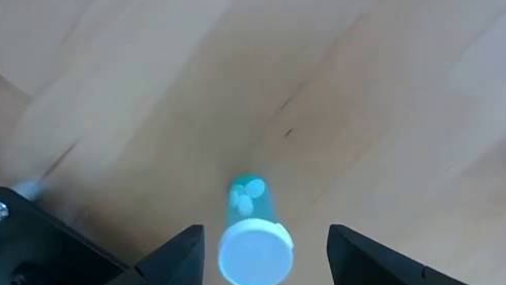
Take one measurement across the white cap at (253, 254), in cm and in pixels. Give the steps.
Actual size ~ 2.6 cm
Edges: (219, 254), (292, 254)
Size in pixels = 292 - 219 = 73 px
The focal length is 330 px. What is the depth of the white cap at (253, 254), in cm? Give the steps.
Depth = focal length * actual size / size in pixels = 330 * 2.6 / 73 = 11.8 cm
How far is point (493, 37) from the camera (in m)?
0.149
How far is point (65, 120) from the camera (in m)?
0.162
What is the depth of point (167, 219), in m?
0.182
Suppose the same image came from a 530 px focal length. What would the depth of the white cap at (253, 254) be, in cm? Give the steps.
Depth = focal length * actual size / size in pixels = 530 * 2.6 / 73 = 18.9 cm
